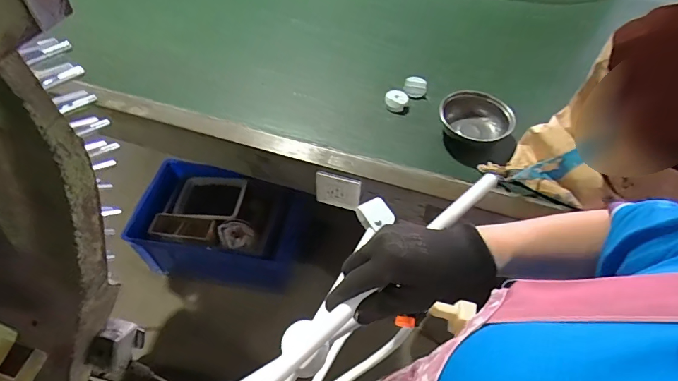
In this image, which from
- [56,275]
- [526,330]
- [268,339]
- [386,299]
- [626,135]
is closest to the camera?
[56,275]

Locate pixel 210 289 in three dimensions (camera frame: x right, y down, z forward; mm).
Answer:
(-489, 378, 1517)

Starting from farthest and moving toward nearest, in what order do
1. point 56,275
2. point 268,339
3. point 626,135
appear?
point 268,339, point 626,135, point 56,275

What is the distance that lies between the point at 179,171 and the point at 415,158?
3.550ft

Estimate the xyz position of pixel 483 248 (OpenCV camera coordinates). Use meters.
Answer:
(0.134, 0.054, 0.368)

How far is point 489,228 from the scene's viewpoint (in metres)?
0.398

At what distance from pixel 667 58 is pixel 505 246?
48.2 cm

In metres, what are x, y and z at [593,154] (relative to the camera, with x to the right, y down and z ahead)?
(0.456, -0.064, 0.713)

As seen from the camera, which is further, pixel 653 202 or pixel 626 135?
pixel 626 135

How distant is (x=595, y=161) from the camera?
717 mm

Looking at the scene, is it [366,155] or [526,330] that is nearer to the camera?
[526,330]

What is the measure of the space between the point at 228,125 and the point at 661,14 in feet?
2.395

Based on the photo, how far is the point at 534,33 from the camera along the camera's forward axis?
1.115 meters

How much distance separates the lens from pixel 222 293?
1526mm

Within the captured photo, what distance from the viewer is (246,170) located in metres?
0.850

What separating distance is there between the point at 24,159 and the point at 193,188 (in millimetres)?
1525

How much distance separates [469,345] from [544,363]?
0.043 m

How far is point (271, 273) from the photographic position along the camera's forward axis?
4.604 feet

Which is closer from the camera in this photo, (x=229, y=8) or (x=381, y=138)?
(x=381, y=138)

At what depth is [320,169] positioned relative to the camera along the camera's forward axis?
758 millimetres

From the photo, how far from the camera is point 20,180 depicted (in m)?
0.178

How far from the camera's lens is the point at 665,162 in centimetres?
67.2

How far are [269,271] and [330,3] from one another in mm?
935
